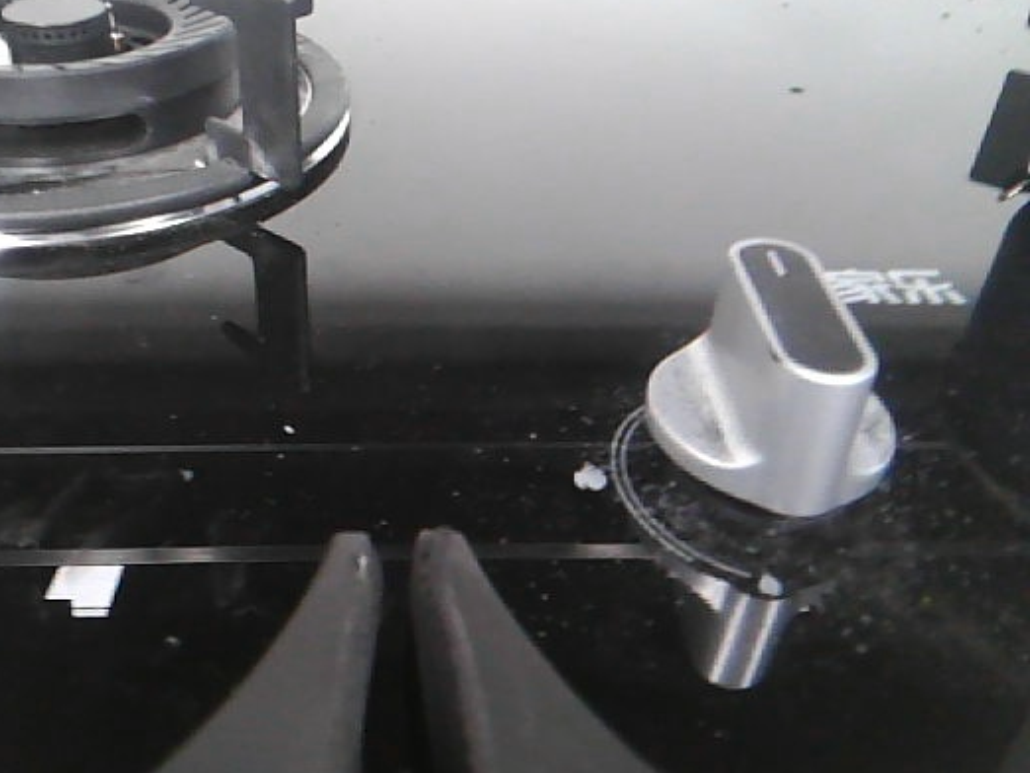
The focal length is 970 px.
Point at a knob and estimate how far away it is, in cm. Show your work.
Pixel: (764, 411)
Edges: (724, 492), (843, 304)
Apparent size = sqrt((843 - 724)**2 + (492 - 304)**2) = 222 px
Real size ~ 3.7 cm
Depth = focal length * real size / apparent size = 970 * 3.7 / 222 = 16.2 cm
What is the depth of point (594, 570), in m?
0.166
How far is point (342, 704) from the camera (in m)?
0.076
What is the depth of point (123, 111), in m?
0.274
